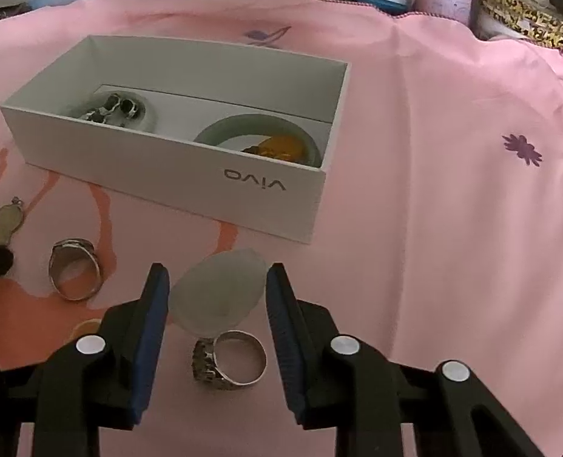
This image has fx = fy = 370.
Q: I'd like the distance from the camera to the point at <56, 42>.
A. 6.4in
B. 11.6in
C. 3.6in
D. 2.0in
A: B. 11.6in
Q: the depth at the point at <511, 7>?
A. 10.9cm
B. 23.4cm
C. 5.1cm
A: B. 23.4cm
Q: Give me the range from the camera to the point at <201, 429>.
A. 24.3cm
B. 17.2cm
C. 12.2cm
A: C. 12.2cm
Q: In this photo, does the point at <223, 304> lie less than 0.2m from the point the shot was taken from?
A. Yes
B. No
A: A. Yes
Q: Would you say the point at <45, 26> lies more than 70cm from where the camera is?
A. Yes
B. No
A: B. No
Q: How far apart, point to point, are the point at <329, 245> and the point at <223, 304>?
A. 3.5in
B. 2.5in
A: B. 2.5in
